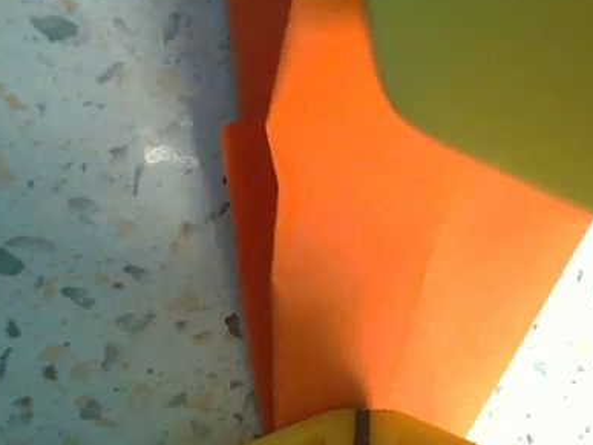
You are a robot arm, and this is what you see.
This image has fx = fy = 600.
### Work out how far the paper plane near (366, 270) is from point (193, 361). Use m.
approximately 0.027 meters

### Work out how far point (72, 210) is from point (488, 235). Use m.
approximately 0.062 meters

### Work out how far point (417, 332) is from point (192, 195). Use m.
approximately 0.041 meters

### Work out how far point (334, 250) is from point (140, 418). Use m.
approximately 0.034 meters

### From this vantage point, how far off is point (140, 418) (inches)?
approximately 3.1 inches

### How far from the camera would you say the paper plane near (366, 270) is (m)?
approximately 0.086 meters

